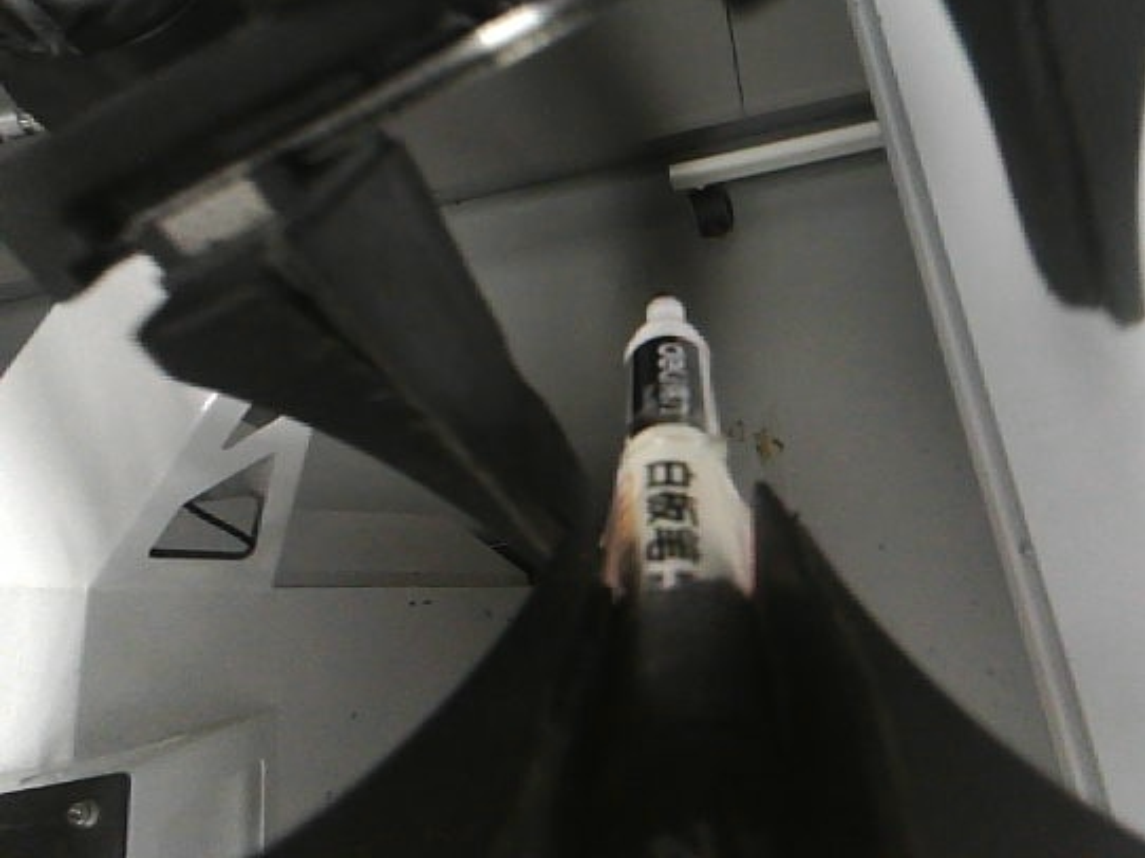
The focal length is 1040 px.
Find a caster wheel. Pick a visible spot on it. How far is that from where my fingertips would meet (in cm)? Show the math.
Where the fingertips would meet: pixel (696, 612), depth: about 11.7 cm
Caster wheel: pixel (715, 214), depth: about 131.6 cm
Forward = object depth - fingertip depth = 131.6 - 11.7 = 119.9 cm
Right of the fingertips: about 5.5 cm
Down from the fingertips: about -17.4 cm
Straight-line distance = sqrt(forward^2 + right^2 + down^2) = sqrt(119.9^2 + 5.5^2 + (-17.4)^2) = 121.3 cm
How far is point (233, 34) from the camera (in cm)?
12.3
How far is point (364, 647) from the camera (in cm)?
63.5
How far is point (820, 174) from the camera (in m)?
1.340
